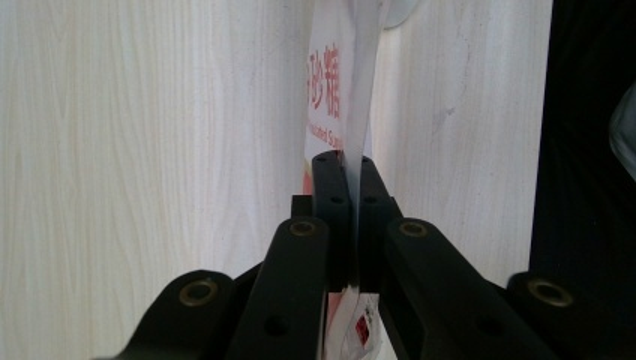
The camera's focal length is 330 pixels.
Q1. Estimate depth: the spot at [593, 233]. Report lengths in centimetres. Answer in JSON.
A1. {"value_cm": 30.3}

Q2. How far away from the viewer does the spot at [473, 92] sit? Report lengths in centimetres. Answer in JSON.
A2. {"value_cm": 25.2}

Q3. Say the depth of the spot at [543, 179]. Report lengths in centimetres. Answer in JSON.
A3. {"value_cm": 32.6}

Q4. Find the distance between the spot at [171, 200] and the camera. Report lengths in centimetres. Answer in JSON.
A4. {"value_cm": 30.3}

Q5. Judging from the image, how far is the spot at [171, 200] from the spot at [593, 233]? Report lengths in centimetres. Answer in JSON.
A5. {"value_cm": 39.6}

